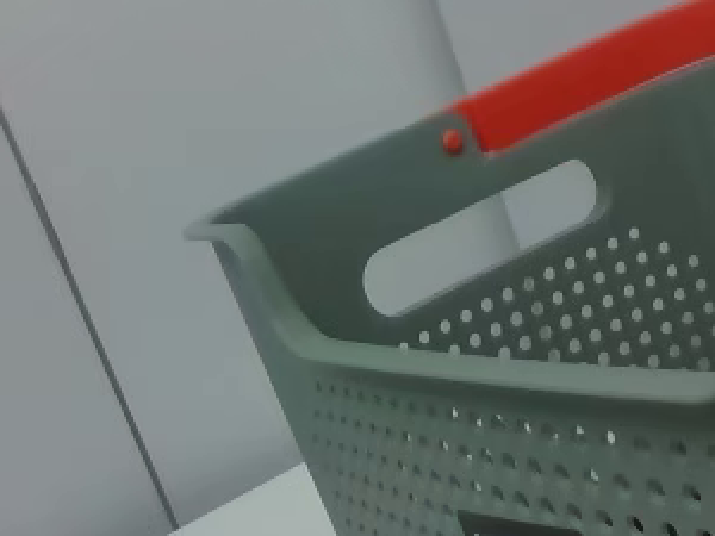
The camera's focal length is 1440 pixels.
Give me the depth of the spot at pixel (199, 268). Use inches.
34
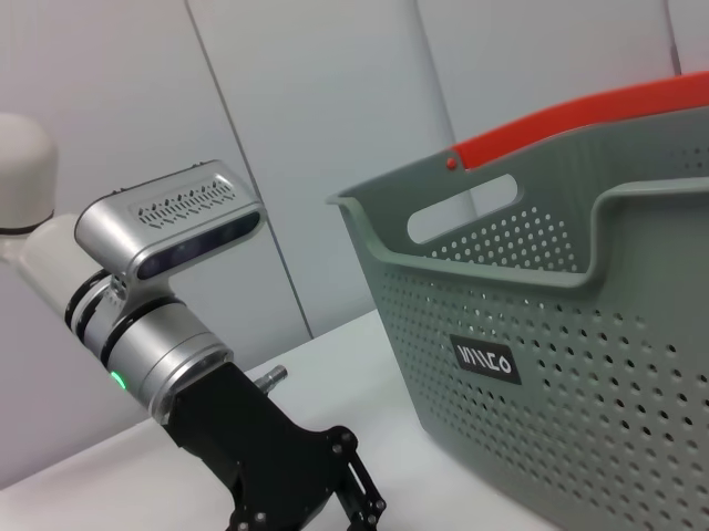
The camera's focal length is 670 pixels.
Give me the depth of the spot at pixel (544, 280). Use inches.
11
